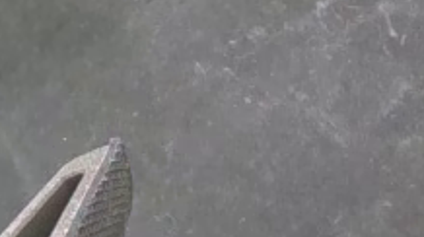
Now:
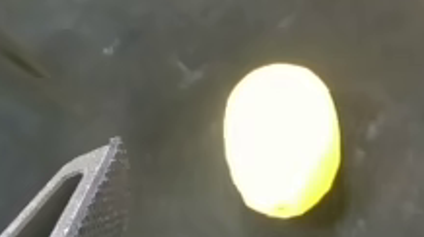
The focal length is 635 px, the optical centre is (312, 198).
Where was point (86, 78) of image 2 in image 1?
out of view
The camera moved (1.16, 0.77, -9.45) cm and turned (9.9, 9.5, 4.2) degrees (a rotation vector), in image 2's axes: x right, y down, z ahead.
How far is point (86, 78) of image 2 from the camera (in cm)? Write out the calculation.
Match in image 1: out of view, so can't triangulate
Depth by eye ≈ 40.7 cm
